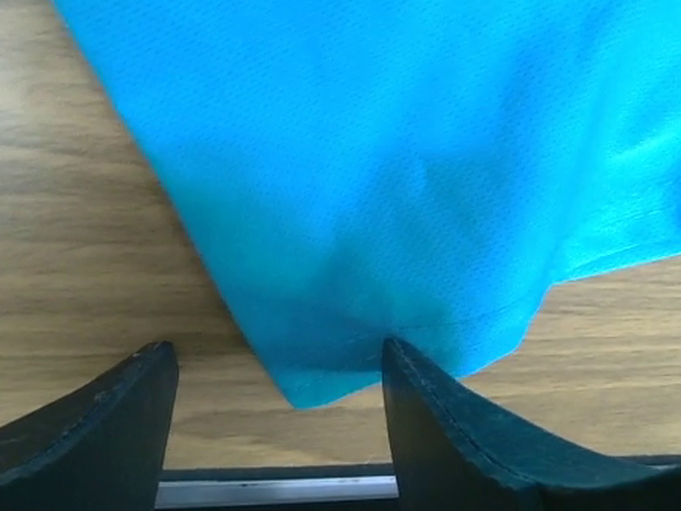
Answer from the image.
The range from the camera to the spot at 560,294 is 16.8 centimetres.
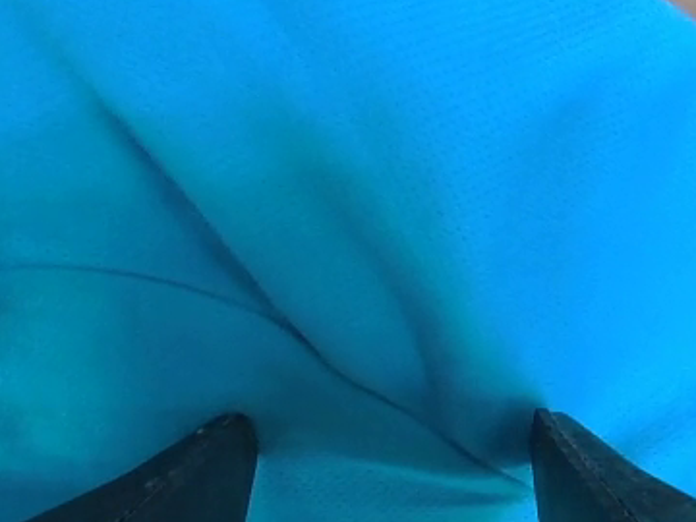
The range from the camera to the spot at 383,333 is 14.2 centimetres.
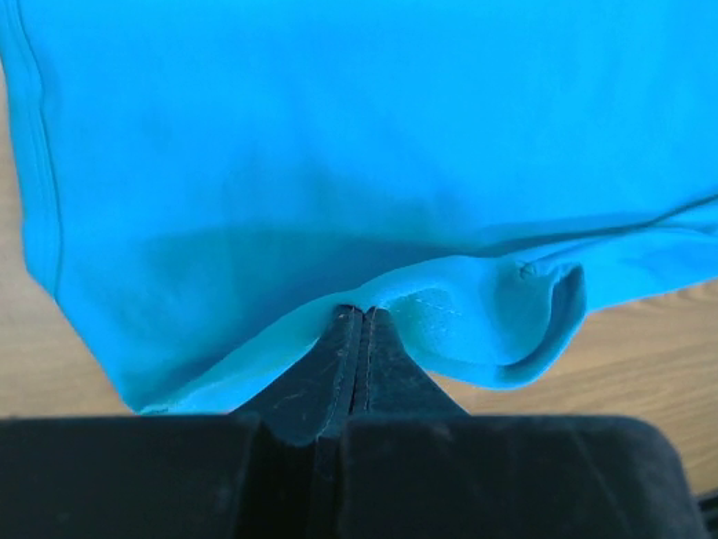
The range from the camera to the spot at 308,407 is 8.1 centimetres.
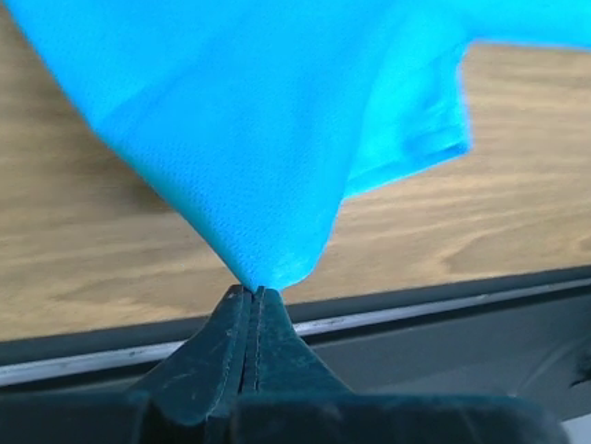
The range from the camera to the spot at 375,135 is 21.5 centimetres.
